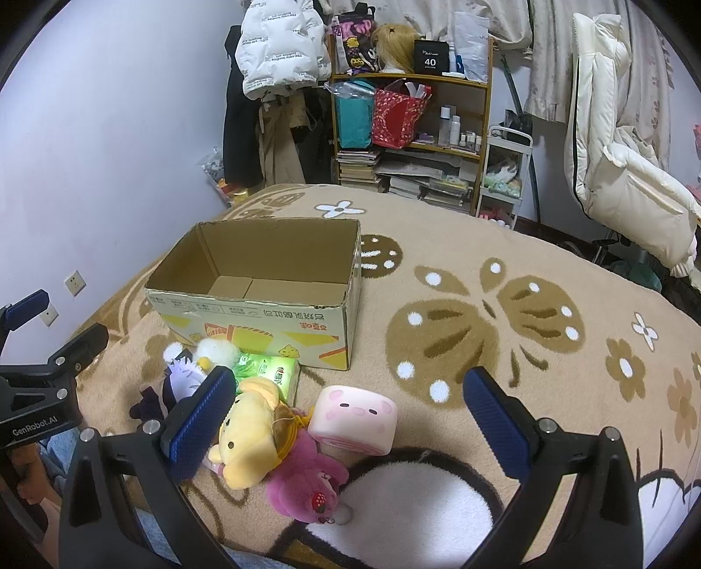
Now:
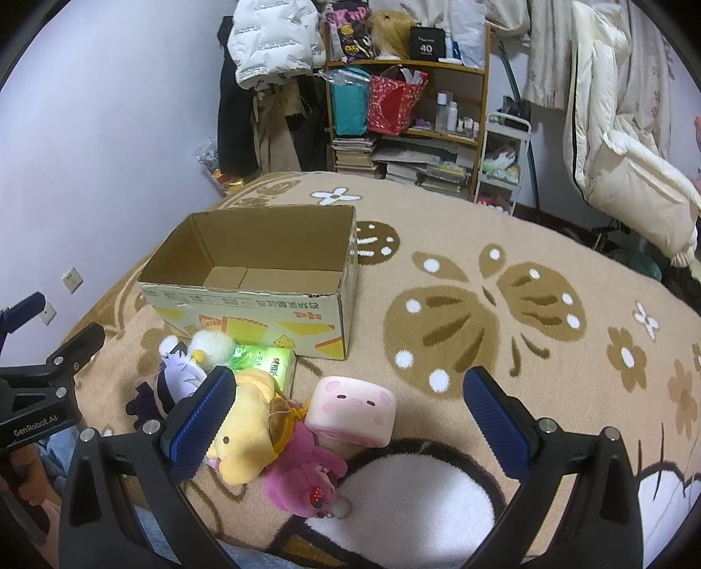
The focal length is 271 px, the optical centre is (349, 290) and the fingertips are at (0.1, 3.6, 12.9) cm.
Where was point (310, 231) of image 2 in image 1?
[316, 244]
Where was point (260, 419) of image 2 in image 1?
[265, 425]
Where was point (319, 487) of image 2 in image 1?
[321, 492]
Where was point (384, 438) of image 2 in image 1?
[386, 446]
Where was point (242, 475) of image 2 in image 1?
[245, 480]
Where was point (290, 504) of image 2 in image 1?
[292, 509]
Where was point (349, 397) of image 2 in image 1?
[352, 405]
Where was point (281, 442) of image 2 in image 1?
[284, 448]
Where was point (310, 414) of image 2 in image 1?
[313, 422]
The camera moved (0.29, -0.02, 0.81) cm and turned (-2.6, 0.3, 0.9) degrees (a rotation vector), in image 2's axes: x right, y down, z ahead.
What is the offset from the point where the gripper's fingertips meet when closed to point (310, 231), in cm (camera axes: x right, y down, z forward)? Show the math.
In image 1: (316, 244)
Lens distortion: small
With the camera's turn undone = (316, 244) rotated by (2.6, -0.3, -0.9) degrees = (313, 232)
Disparity in x = 313 - 310 = 3 px, too small to triangulate
Depth ≈ 34.3 cm
Right of the camera ≈ -5.1 cm
Down from the camera ≈ -7.6 cm
From the fingertips = (right, down, depth) - fingertips = (-5.1, -7.6, 34.3) - (0.1, 3.6, 12.9) = (-5.2, -11.2, 21.4) cm
If I closed now, would that point be between the fingertips? no
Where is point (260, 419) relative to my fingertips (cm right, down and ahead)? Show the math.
In image 1: (265, 425)
Lens distortion: too large to triangulate
Depth ≈ 19.4 cm
Right of the camera ≈ -7.2 cm
Down from the camera ≈ 10.5 cm
From the fingertips = (right, down, depth) - fingertips = (-7.2, 10.5, 19.4) - (0.1, 3.6, 12.9) = (-7.3, 6.9, 6.5) cm
If I closed now, would that point be between the fingertips? no
